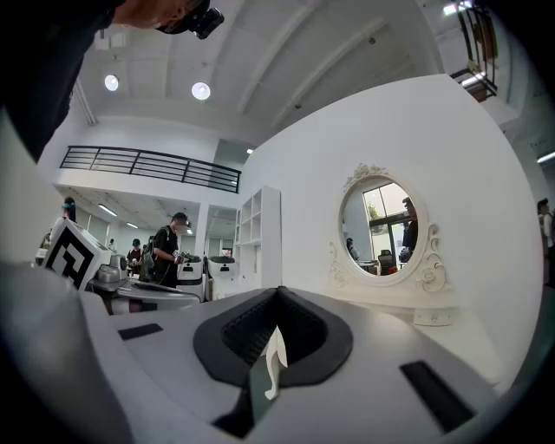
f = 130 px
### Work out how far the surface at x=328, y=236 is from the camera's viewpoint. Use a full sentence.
The z-distance from the camera to the surface at x=328, y=236 is 878 mm.

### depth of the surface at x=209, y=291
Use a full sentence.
In this image, the depth of the surface at x=209, y=291 is roughly 2065 mm.

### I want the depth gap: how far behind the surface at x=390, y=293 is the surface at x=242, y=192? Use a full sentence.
The surface at x=242, y=192 sits deeper in the scene than the surface at x=390, y=293, by 2652 mm.

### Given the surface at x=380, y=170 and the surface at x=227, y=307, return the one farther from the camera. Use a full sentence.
Ranking the surface at x=380, y=170 and the surface at x=227, y=307 by depth, the farther comes out as the surface at x=380, y=170.

